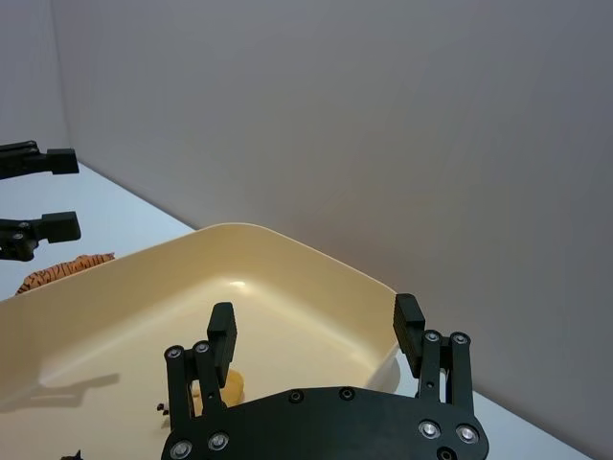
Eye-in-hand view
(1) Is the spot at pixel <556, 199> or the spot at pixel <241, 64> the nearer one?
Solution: spot at pixel <556, 199>
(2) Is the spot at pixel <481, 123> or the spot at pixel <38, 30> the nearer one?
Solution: spot at pixel <481, 123>
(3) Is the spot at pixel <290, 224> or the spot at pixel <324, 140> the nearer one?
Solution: spot at pixel <324, 140>
